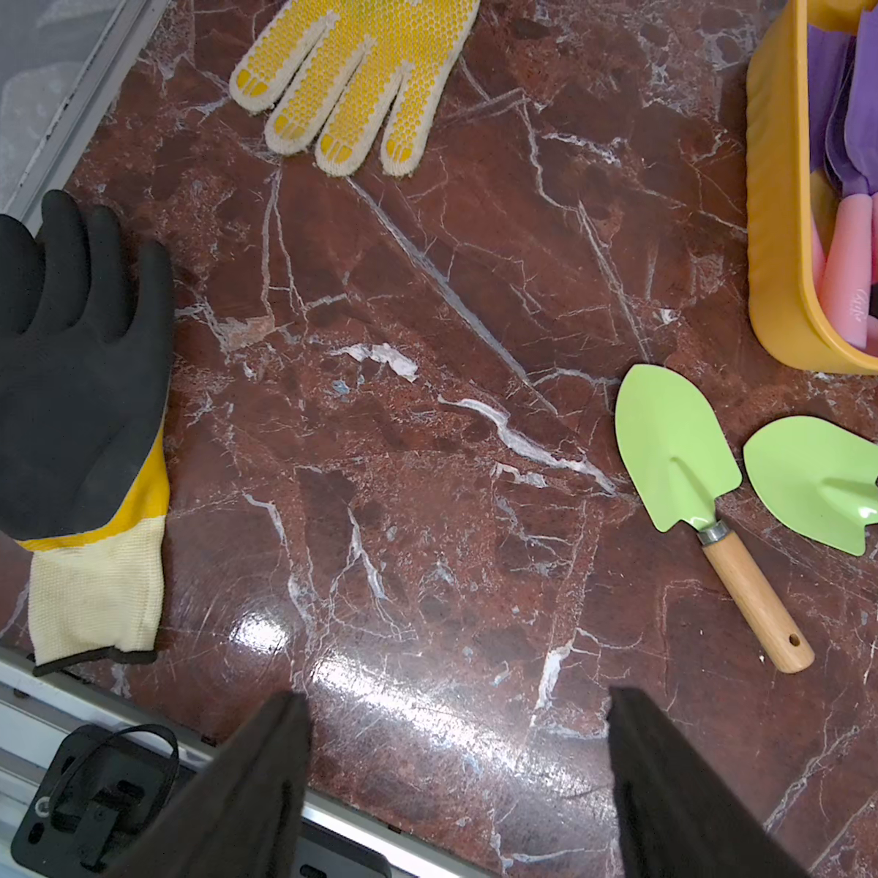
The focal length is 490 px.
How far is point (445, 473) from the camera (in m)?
0.309
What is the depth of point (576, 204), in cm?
32.8
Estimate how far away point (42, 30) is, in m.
0.314
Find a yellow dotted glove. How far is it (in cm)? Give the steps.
Location: (378, 50)
Edge pixels: (230, 87), (442, 87)
Size in the image = 442 - 230 = 212 px
Physical size: about 13.2 cm
Distance = focal length * physical size / size in the image = 490 * 13.2 / 212 = 30.5 cm
